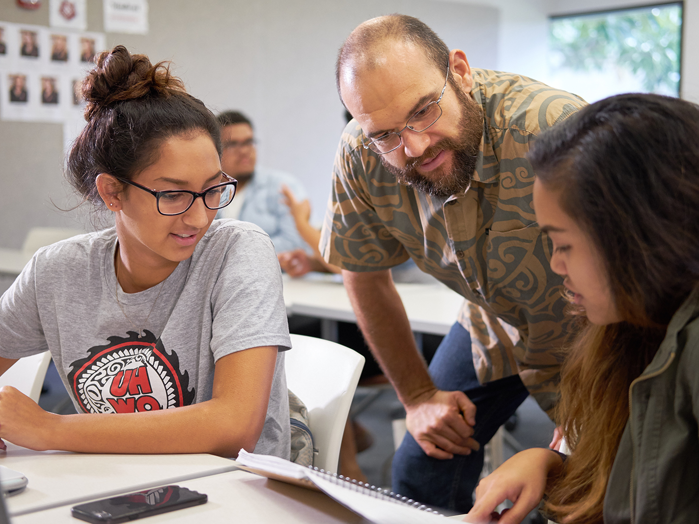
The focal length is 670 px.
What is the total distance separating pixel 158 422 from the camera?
1022 mm

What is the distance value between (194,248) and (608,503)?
0.80 meters

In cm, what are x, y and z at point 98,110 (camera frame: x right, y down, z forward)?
(-46, -28, 124)

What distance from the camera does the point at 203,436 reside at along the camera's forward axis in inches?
40.4

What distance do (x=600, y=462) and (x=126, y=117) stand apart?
95cm

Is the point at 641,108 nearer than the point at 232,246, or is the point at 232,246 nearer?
the point at 641,108

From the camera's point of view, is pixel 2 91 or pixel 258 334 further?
pixel 2 91

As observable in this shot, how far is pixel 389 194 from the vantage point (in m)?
1.45

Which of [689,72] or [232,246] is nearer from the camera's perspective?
[232,246]

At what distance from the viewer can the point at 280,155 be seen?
525cm

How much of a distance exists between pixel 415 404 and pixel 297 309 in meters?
1.02

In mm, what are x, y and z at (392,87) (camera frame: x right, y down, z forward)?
(78, -313, 1207)

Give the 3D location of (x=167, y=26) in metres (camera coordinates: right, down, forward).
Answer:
(-1.27, -1.64, 4.73)

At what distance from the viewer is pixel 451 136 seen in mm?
1245

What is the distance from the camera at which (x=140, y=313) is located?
123 centimetres

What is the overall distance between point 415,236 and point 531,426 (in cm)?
222

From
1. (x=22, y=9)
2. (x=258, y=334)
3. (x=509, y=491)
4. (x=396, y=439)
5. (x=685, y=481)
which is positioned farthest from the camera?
(x=22, y=9)

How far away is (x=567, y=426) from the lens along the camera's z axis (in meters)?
1.02

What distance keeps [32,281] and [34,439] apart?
386 millimetres

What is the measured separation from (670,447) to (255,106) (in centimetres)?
472

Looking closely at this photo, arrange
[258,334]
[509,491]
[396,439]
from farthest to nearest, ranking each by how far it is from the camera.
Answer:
[396,439]
[258,334]
[509,491]

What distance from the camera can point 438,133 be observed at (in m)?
1.24

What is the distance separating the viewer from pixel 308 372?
4.59 feet
